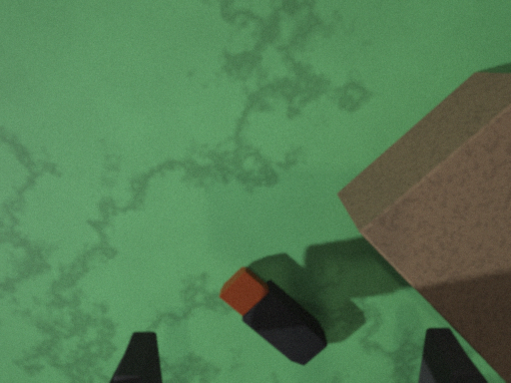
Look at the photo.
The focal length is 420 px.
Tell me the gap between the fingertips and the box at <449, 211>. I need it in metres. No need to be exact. approx 0.07 m
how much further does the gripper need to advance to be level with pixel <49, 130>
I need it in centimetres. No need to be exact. Around 4 cm forward.
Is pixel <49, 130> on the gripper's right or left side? Left, as far as I can tell.
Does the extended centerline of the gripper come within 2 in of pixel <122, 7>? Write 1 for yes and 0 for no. 0
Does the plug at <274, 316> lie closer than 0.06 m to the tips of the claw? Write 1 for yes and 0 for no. 1
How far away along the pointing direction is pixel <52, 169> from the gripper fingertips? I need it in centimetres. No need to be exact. Still 4 cm.
